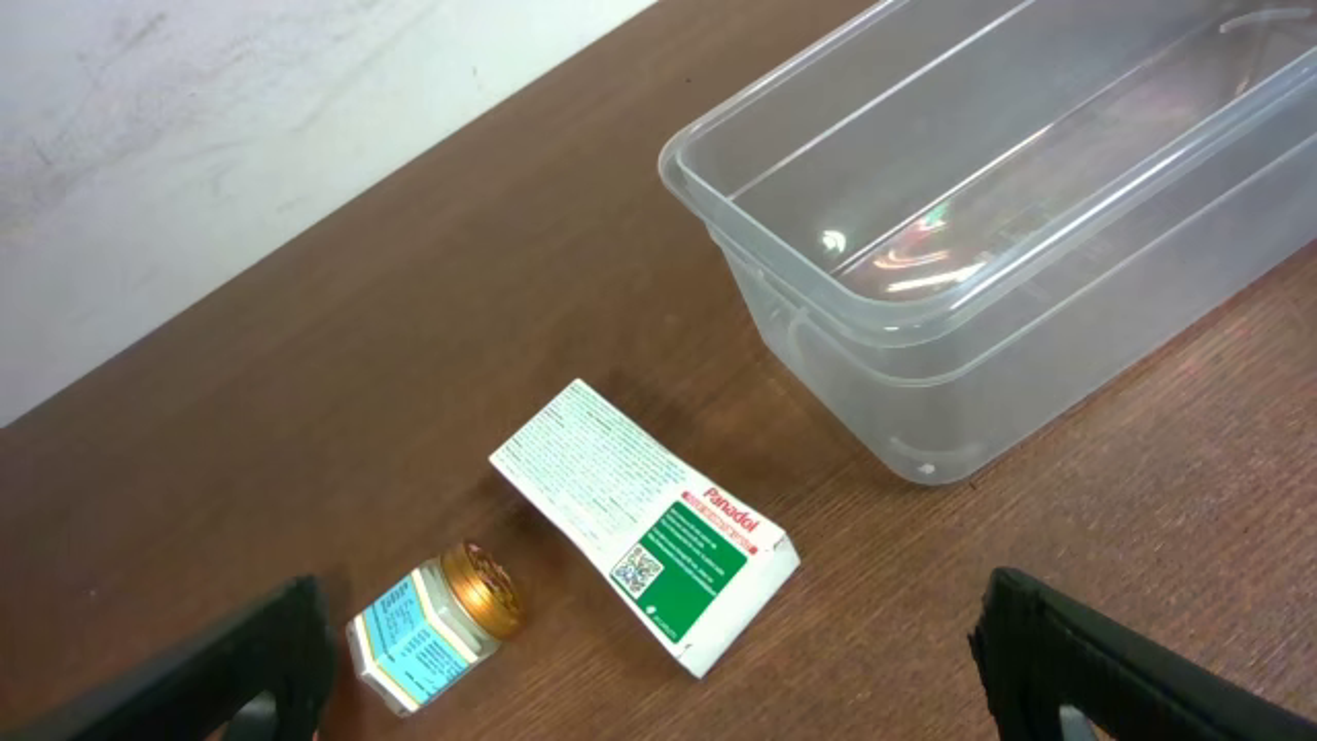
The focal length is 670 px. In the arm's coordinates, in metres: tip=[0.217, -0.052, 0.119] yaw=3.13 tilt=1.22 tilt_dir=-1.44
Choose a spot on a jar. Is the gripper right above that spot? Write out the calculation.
Jar: at (441, 620)
Spot straight below the gripper: below the image
Error right in the image: about -0.114 m
Error up in the image: about 0.049 m
Image right, in the arm's axes = (cos(yaw), sin(yaw)) = (cos(3.13), sin(3.13)) = (-1.000, 0.012)
Image up, in the arm's axes = (-sin(yaw), cos(yaw)) = (-0.012, -1.000)
Move = error right * image right + error up * image up = -0.114 * (-1.000, 0.012) + 0.049 * (-0.012, -1.000) = (0.113, -0.050) m
New position = tip + move = (0.217, -0.052) + (0.113, -0.050) = (0.330, -0.102) m
Length of the move = sqrt(0.113^2 + (-0.050)^2) = 0.124 m
Lined up (within 0.02 m)? 0.124 >= 0.02, so no
